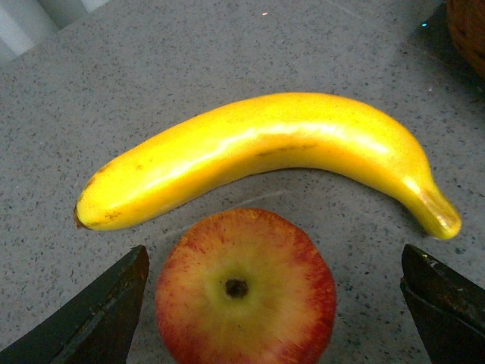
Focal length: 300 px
Slicing the image top to bottom at a point between the apple and the yellow banana, would the apple be in the right or left half?
Answer: Left.
The gripper is over the apple and must go to the yellow banana. Which way across the image should it move, left or right?
Answer: Right.
If the rule is 'grab the apple unless it is closer to the camera than the yellow banana', should the apple be grabbed?
Answer: No.
If the two objects were slid sideways until they lined up along the camera's line of sight, which would be blocked from view, the apple or the yellow banana?
Answer: The yellow banana.
